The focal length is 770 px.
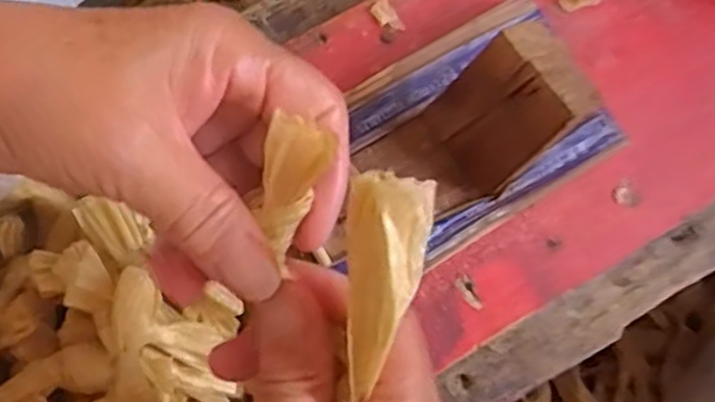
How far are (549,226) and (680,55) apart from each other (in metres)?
0.116

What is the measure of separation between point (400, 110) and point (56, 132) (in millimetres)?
192

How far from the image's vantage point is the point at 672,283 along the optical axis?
399 millimetres

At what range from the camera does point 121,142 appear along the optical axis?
194mm

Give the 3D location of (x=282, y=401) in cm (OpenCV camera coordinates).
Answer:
(-2.2, 5.6, 21.9)

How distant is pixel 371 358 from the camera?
0.209 m

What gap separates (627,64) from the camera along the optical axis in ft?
1.332

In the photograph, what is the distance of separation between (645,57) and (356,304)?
26.6 cm

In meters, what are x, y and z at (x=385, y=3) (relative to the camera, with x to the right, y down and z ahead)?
(0.012, -0.098, 0.383)

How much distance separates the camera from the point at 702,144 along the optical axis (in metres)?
0.405

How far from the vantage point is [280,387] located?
0.723ft

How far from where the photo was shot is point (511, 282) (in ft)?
1.227

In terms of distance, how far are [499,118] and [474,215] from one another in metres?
0.051

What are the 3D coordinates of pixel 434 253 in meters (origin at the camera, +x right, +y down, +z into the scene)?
(0.032, 0.022, 0.344)

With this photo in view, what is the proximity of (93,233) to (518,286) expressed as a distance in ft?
0.644

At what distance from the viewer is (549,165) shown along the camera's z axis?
0.365 meters

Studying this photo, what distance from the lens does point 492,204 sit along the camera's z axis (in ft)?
1.156
